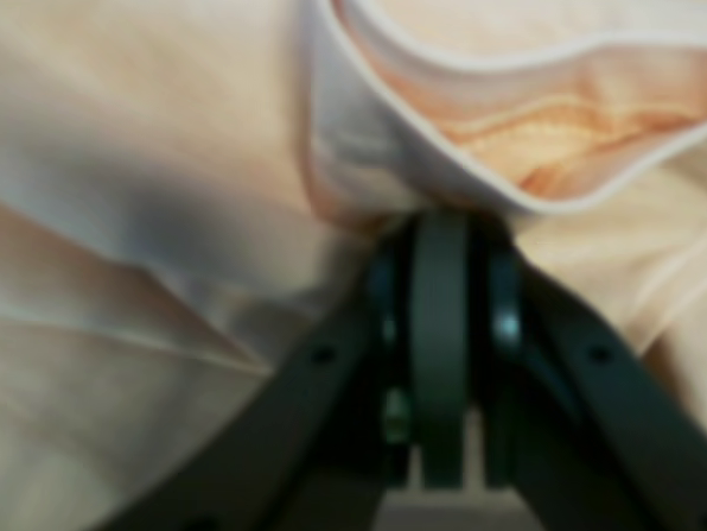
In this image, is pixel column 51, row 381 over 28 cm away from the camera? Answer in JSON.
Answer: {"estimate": false}
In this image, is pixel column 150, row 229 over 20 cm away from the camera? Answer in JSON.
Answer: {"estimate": false}
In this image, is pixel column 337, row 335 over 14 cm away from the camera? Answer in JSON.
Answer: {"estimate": false}
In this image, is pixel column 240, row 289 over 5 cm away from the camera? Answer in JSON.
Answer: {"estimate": true}
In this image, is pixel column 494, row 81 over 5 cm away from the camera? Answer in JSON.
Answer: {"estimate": true}
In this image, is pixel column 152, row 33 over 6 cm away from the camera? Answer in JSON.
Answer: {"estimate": true}
